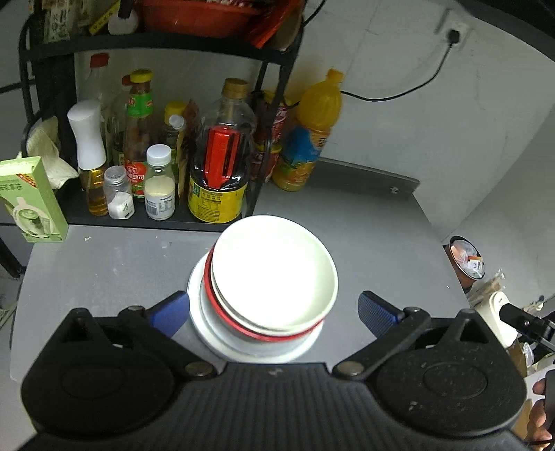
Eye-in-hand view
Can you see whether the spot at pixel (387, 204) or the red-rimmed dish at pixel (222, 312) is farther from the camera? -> the spot at pixel (387, 204)
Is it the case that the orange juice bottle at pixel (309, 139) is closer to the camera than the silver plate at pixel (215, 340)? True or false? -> false
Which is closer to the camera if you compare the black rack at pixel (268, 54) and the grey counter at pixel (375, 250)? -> the black rack
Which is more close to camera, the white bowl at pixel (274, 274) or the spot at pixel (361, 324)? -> the white bowl at pixel (274, 274)
